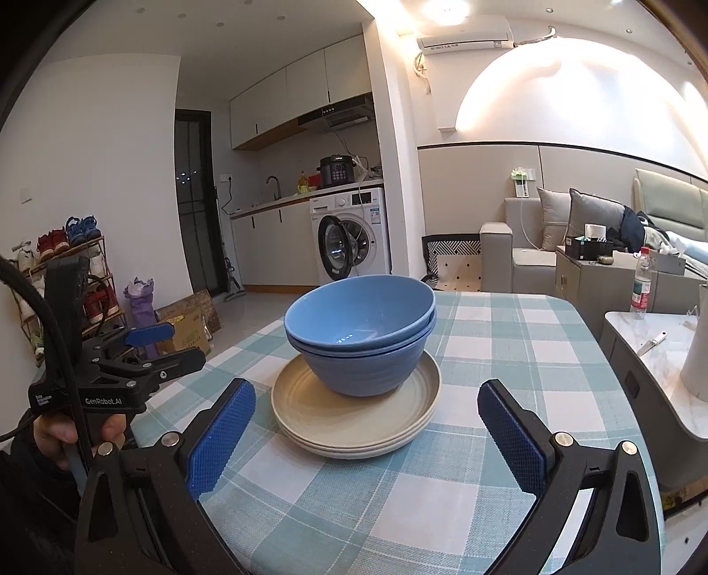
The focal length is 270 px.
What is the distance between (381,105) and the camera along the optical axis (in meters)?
1.503

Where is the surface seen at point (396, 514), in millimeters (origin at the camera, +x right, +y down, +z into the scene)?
(24, 171, 173)

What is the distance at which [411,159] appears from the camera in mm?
1871

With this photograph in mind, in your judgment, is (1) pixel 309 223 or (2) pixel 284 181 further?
(2) pixel 284 181

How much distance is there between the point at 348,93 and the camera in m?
1.707

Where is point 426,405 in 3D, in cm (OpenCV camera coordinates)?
(6.4, 10.7, 27.5)

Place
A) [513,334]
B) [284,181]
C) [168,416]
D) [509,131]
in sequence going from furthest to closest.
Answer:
[284,181] → [509,131] → [513,334] → [168,416]

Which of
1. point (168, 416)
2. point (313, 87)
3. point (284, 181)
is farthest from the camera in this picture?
point (284, 181)

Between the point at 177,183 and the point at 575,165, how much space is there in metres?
3.558

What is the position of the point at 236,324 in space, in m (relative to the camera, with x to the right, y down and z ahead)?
(-1.007, 0.145, 1.927)

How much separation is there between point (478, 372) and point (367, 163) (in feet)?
6.936

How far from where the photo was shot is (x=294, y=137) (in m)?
2.445

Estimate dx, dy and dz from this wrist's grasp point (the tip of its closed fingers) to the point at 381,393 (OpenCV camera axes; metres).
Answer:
(0.015, 0.056, 0.149)

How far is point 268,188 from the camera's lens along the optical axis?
9.219 ft

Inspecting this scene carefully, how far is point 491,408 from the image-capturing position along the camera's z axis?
0.305 ft

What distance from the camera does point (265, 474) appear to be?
0.719 ft

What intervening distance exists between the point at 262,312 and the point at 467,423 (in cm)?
212.6

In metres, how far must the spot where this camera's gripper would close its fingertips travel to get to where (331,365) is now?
0.115

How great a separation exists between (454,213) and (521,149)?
0.827 meters

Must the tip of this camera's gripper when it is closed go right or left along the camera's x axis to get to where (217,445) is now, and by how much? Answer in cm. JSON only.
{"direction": "left", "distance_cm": 5.2}

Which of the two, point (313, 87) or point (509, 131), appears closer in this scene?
point (509, 131)

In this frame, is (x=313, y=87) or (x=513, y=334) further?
(x=313, y=87)

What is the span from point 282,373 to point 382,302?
162 millimetres

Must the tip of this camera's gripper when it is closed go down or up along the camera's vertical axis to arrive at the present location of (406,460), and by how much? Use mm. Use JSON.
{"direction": "down", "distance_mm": 112}

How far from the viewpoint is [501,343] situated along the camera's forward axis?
0.414 metres

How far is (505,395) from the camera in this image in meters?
0.089

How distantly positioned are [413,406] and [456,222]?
83.11 inches
